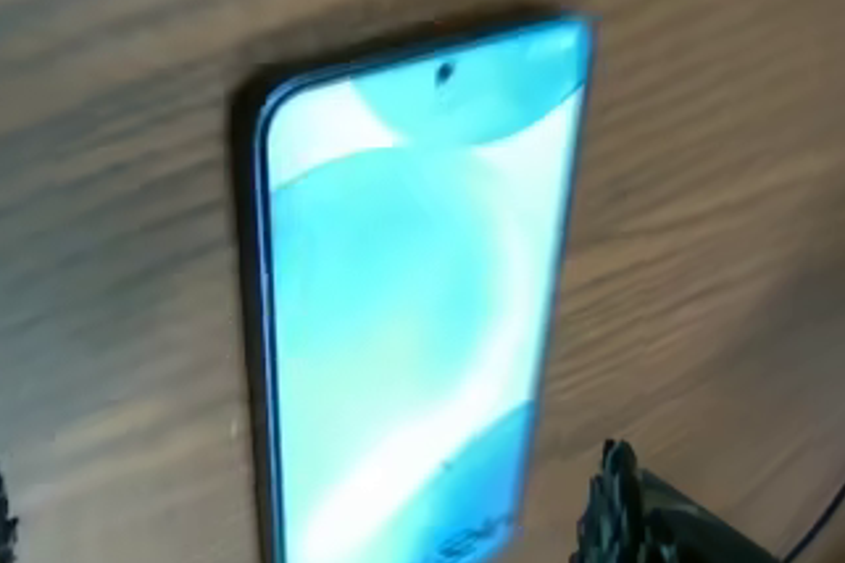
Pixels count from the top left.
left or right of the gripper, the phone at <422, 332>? right
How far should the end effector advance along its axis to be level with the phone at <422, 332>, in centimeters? 7.7
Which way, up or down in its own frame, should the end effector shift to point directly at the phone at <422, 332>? down
